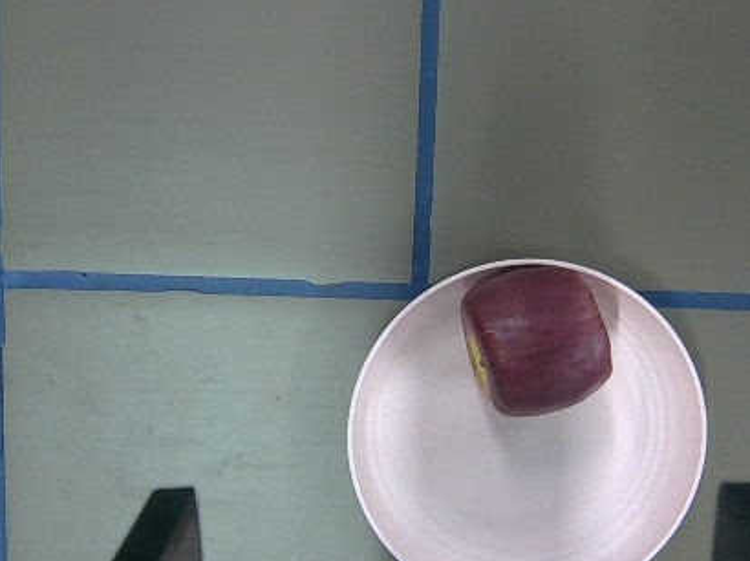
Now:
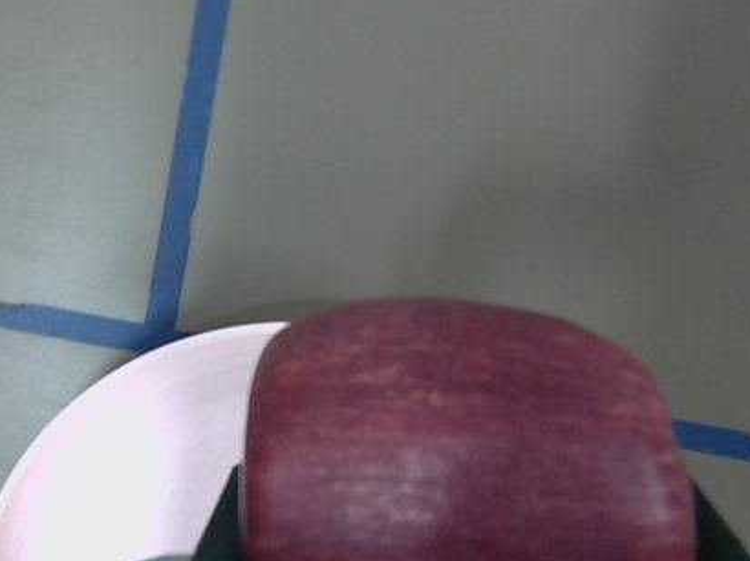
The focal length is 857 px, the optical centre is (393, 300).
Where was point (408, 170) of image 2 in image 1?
[547, 173]
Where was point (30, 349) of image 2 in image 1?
[349, 308]
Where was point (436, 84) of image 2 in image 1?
[556, 123]
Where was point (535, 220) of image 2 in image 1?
[623, 189]
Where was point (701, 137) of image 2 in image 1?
[710, 127]
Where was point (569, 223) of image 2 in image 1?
[643, 188]
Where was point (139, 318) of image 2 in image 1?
[408, 280]
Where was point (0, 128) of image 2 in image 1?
[322, 186]
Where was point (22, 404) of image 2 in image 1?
[348, 341]
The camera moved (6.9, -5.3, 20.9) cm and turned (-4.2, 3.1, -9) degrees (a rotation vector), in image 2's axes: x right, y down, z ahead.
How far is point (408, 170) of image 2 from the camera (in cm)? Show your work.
In image 1: (547, 173)
Lens distortion: small
Without the rotation = (547, 173) rotated by (4.2, -3.1, 9) degrees = (524, 132)
Disparity in x = 524 - 408 = 116 px
Pixels from centre = 524 - 393 = 131 px
Depth = (focal length * move right - pixels from centre * move ahead) / disparity = (857 * 6.9 - 131 * 20.9) / 116 = (5913.3 - 2737.9) / 116 = 3175.4 / 116 = 27.4 cm
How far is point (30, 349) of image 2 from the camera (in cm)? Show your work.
In image 1: (349, 308)
Lens distortion: small
Without the rotation = (349, 308) rotated by (4.2, -3.1, 9) degrees = (307, 235)
Disparity in x = 307 - 30 = 277 px
Pixels from centre = 307 - 393 = -86 px
Depth = (focal length * move right - pixels from centre * move ahead) / disparity = (857 * 6.9 - (-86) * 20.9) / 277 = (5913.3 - (-1797.4)) / 277 = 7710.7 / 277 = 27.8 cm
